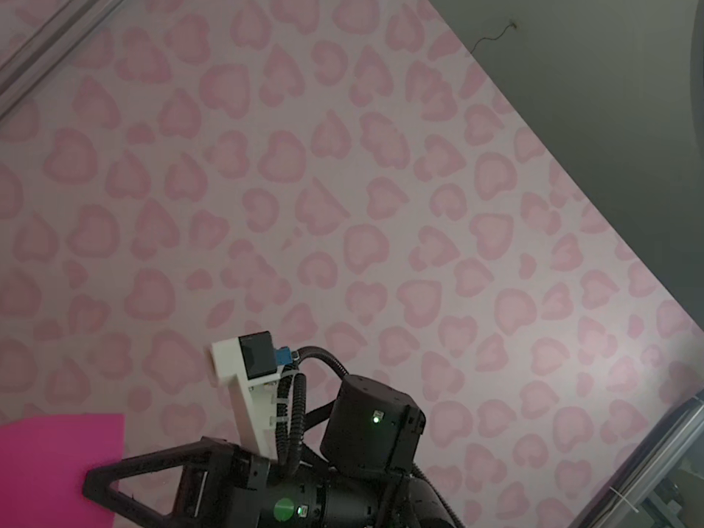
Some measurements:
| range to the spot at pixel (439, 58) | 76.7 cm. |
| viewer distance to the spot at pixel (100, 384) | 72.4 cm. |
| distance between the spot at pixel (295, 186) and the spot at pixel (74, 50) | 33.0 cm. |
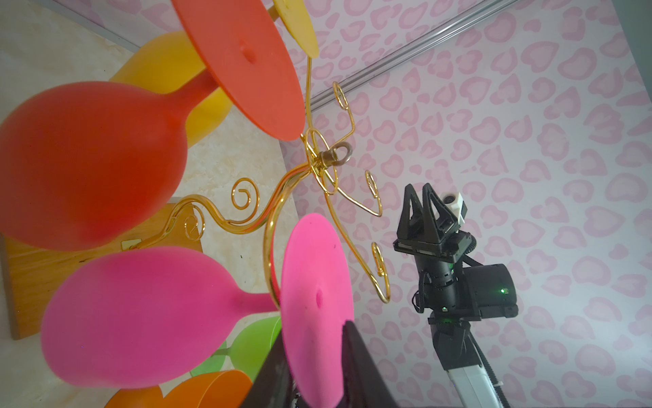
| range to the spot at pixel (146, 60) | 18.4 cm. |
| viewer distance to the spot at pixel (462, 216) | 40.7 cm. |
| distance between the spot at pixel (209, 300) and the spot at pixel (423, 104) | 77.7 cm. |
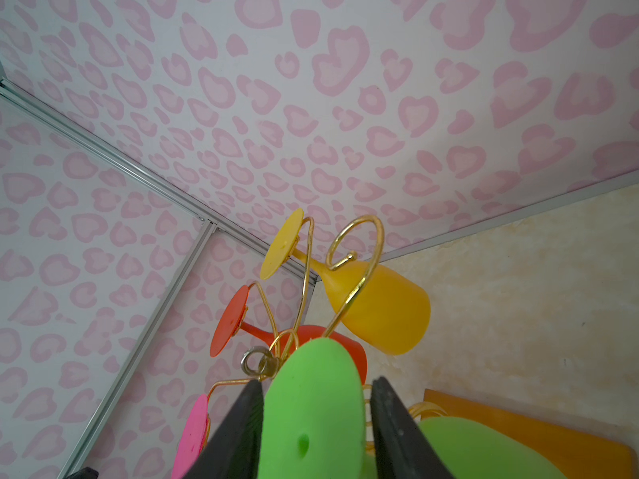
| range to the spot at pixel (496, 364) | 37.5 cm. |
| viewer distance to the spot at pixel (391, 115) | 42.4 cm. |
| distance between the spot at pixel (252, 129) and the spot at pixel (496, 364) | 55.2 cm. |
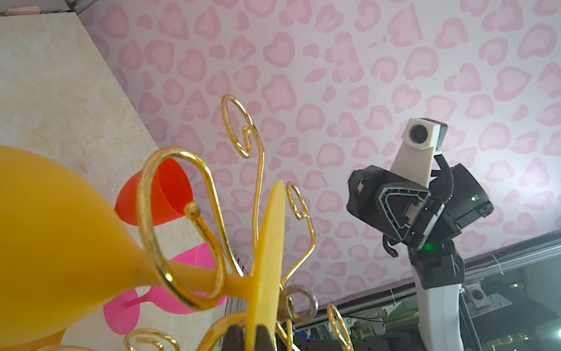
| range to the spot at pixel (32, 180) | 11.4 cm. |
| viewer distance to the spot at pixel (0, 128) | 37.7 cm. |
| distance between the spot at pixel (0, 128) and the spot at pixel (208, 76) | 43.9 cm. |
